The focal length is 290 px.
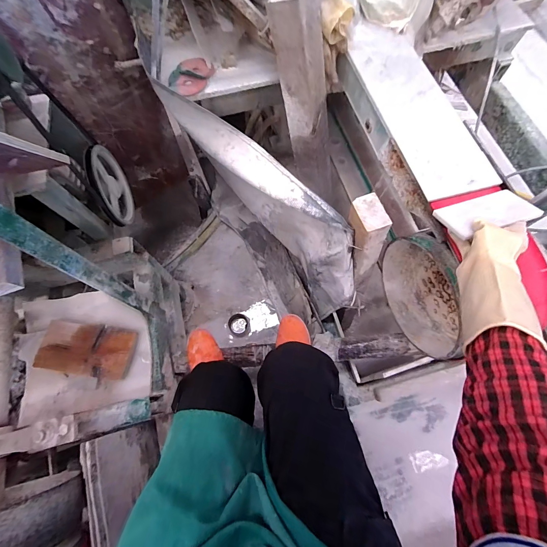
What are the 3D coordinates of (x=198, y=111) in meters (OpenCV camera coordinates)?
(-0.179, -0.385, 0.679)

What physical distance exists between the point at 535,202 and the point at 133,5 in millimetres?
1161

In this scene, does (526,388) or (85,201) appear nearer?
(526,388)

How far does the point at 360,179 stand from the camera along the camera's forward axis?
0.87 metres

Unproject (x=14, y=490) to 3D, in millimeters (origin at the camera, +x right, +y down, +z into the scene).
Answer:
(-496, 416, 547)

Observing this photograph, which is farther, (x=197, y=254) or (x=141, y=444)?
(x=197, y=254)

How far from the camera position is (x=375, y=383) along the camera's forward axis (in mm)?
910

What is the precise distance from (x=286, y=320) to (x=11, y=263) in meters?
0.59

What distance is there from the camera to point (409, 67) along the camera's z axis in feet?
2.05

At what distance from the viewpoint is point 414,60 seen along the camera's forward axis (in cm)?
63.0

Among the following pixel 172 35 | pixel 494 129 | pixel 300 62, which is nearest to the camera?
pixel 300 62

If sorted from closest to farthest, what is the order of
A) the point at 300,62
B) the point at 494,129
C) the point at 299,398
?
the point at 299,398
the point at 300,62
the point at 494,129

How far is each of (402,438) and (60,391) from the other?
3.675 ft

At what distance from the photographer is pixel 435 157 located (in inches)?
21.66

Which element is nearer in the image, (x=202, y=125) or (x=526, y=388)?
(x=526, y=388)

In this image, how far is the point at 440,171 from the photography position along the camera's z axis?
53.8 cm

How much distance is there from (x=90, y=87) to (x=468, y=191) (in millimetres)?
1013

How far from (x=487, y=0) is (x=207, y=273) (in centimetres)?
123.1

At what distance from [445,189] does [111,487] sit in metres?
0.84

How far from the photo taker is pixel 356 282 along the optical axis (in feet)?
2.37

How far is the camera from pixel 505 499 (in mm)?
205

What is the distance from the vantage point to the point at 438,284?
0.65 meters

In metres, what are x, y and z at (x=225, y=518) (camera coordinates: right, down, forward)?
(-0.063, 0.322, 0.374)
